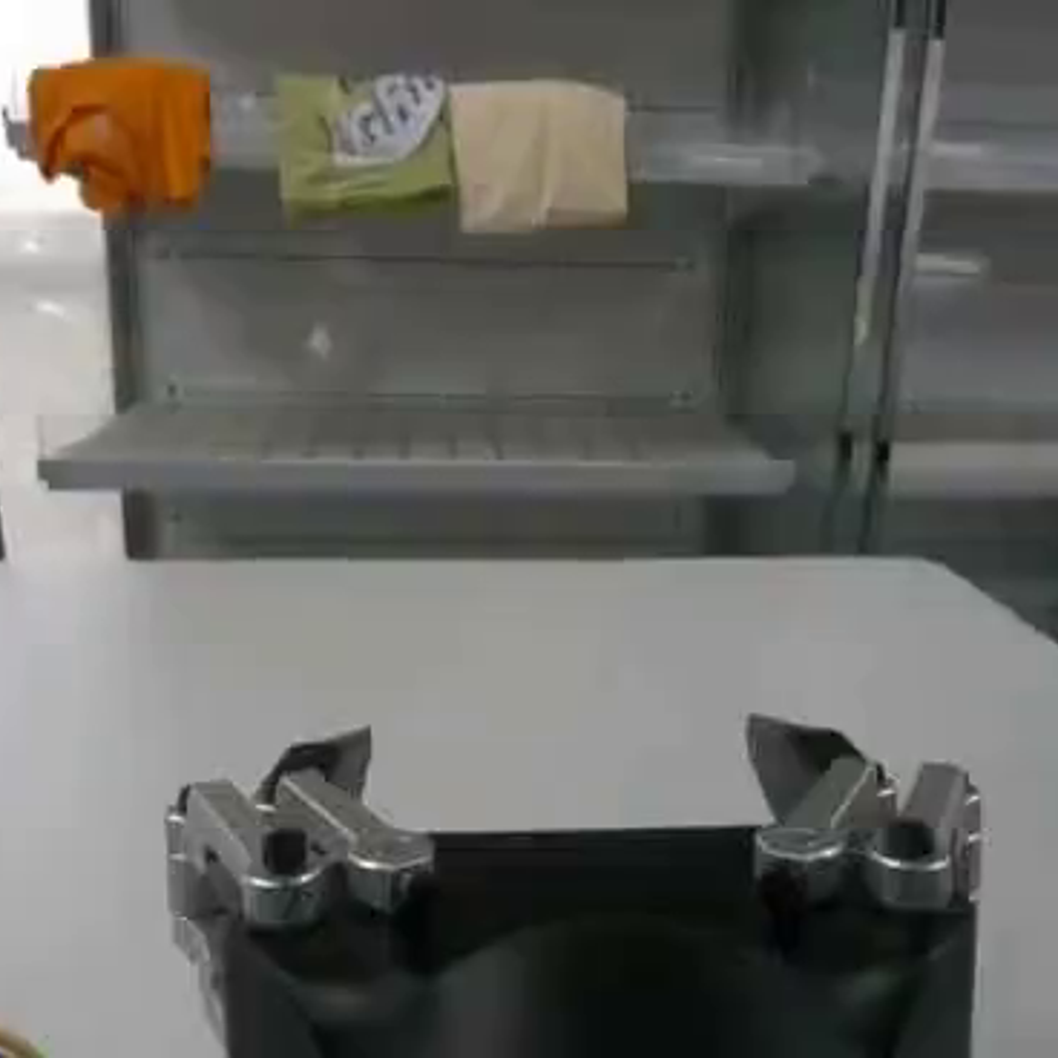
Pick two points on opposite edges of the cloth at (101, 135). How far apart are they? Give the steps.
Real size: about 18.3 cm
Endpoints: (37, 139), (212, 129)
Size in pixels = sqrt((212 - 37)^2 + (139 - 129)^2) = 175 px
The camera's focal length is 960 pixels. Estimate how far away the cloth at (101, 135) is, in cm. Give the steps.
Depth = focal length * real size / size in pixels = 960 * 18.3 / 175 = 100.4 cm
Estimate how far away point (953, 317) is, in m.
1.50
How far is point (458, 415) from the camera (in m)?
1.37
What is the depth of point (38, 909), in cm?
29.1
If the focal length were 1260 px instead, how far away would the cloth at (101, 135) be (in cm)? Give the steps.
Depth = focal length * real size / size in pixels = 1260 * 18.3 / 175 = 131.8 cm
